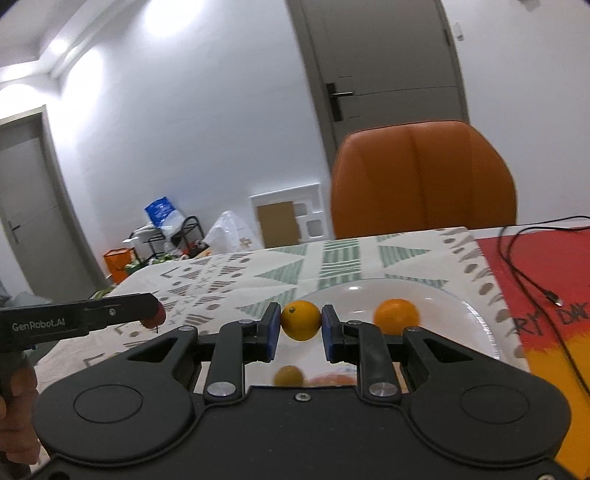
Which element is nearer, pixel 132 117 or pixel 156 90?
pixel 156 90

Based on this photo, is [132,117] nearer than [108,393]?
No

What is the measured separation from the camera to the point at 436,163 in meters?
0.611

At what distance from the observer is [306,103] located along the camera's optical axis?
1439mm

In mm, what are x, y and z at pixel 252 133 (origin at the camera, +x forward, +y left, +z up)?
(1580, 313, 685)

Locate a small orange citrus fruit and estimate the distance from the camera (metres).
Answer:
(301,319), 0.122 metres

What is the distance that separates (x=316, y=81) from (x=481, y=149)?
1.133 m

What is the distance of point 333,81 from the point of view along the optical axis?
4.432 feet

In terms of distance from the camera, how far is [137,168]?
6.024ft

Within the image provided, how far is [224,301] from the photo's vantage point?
359 millimetres

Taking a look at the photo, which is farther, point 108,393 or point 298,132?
point 298,132

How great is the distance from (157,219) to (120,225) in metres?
0.735

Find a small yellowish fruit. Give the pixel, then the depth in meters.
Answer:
[288,376], 0.206 meters

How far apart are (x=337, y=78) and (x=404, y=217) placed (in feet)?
3.655

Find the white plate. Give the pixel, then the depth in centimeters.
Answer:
(475, 314), 19.4 centimeters

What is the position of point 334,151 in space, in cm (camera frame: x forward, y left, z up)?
(153.8, -17.8, 54.4)

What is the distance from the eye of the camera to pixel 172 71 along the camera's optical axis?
145.2cm

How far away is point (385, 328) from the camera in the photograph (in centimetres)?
22.6

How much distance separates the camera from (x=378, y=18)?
111.6cm

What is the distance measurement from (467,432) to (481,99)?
152.8cm
